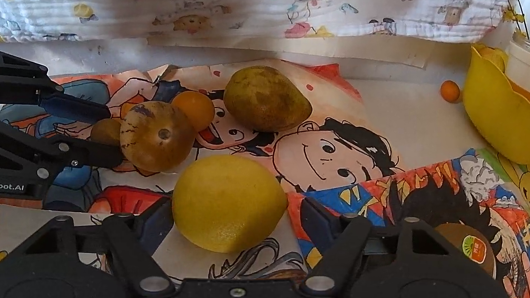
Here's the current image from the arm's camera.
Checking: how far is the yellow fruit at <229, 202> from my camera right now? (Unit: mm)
135 mm
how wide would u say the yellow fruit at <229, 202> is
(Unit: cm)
5.7 cm
